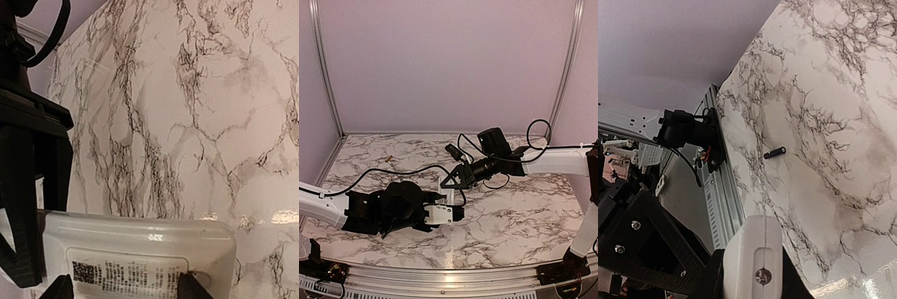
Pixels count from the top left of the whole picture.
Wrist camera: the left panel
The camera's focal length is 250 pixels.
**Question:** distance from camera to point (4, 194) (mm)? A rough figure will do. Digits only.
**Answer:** 93

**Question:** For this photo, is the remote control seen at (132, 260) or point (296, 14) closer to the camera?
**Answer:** remote control seen at (132, 260)

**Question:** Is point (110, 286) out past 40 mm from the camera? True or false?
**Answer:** True.

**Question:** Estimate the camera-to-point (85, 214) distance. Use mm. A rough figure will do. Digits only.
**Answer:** 114

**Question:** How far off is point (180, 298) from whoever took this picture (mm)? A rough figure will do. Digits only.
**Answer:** 85

